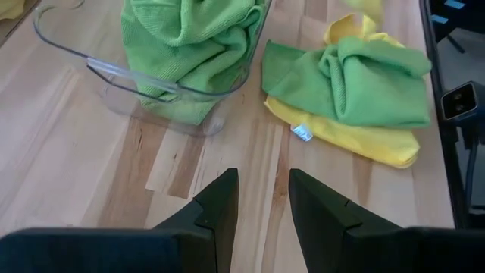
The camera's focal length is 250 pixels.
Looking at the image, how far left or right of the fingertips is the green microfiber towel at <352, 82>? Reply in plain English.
111 millimetres to the right, approximately.

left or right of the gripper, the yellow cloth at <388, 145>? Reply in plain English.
Right!

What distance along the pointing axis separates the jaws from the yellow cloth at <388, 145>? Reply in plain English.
About 177 millimetres along the axis.

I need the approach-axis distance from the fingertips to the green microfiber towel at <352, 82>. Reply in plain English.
Looks like 184 millimetres.

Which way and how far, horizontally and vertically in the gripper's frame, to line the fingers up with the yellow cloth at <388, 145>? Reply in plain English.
It's 162 millimetres to the right and 52 millimetres down.

